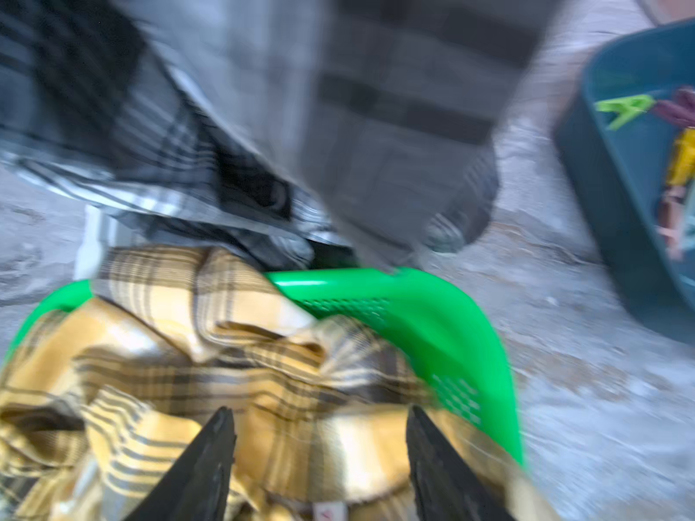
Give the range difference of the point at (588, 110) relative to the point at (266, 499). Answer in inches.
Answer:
3.4
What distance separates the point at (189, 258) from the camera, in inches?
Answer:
8.1
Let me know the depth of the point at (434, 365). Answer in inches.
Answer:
8.7
